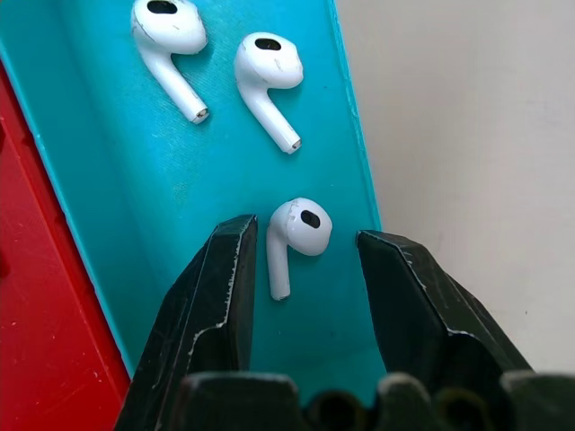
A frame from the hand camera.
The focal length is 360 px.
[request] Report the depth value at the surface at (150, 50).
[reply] 8.9 centimeters, roughly.
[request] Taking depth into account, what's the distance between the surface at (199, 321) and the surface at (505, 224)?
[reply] Around 10.7 centimeters, point to point.
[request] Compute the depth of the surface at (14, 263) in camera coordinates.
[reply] The depth is 9.8 centimeters.
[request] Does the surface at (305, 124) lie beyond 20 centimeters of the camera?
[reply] No.
